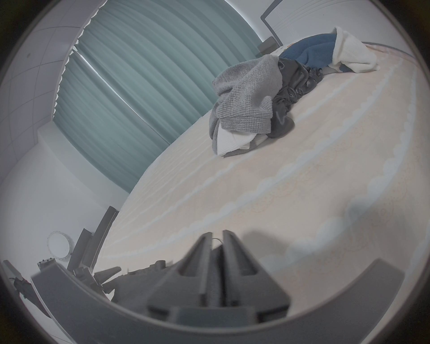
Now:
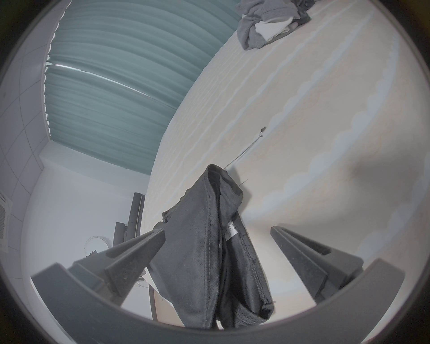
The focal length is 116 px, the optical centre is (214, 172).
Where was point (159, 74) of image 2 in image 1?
[161, 106]
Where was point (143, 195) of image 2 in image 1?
[116, 212]
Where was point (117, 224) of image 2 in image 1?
[84, 230]
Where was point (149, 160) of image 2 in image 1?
[133, 180]
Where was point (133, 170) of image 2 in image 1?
[115, 184]
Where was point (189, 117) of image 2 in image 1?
[156, 180]
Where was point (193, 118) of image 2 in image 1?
[153, 190]
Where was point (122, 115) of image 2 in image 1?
[119, 131]
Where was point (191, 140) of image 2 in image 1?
[140, 219]
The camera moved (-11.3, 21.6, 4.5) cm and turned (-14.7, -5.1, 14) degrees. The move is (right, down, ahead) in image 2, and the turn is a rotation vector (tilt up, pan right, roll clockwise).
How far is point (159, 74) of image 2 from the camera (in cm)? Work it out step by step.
Same point in image 1: (161, 106)
Lens distortion: too large to triangulate
Depth by eye ~ 102.5 cm
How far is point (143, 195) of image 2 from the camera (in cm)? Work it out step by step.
Same point in image 1: (116, 212)
Lens distortion: too large to triangulate
Depth by eye ~ 209.3 cm
